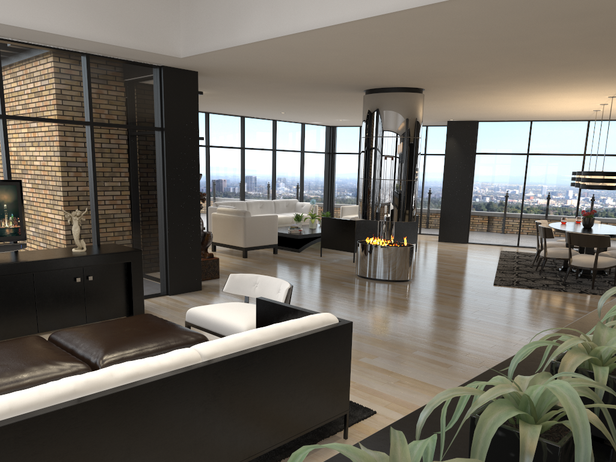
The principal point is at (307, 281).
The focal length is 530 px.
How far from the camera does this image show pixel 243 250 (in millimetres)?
9562

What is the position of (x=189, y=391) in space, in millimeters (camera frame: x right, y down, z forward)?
(-518, 479, 2325)

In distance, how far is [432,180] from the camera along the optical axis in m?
13.5

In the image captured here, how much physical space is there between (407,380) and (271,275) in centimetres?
427

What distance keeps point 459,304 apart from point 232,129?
7.39m

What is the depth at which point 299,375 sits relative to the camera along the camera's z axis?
2837 mm

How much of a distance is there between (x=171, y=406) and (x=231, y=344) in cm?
42

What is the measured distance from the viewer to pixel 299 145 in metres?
13.5

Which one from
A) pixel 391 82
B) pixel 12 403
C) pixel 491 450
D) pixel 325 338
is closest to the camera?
pixel 491 450

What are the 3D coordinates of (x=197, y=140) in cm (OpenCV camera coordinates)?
(-138, -176, 662)

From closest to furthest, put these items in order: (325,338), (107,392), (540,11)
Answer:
(107,392) < (325,338) < (540,11)

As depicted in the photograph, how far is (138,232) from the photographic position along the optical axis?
636 centimetres

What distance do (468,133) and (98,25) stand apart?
8.80 m

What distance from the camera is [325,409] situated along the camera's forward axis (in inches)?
120

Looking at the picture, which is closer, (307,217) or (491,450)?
(491,450)

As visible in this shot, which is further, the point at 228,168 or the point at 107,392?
the point at 228,168

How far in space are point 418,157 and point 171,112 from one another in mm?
3459

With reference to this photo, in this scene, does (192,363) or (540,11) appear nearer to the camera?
(192,363)

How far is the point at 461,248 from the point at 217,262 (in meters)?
5.96

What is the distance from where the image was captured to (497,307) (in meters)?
6.53

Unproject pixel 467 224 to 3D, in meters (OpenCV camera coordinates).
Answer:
(3.65, -1.32, 12.17)

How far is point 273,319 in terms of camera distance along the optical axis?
3.52 meters

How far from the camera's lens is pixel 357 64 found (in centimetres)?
576
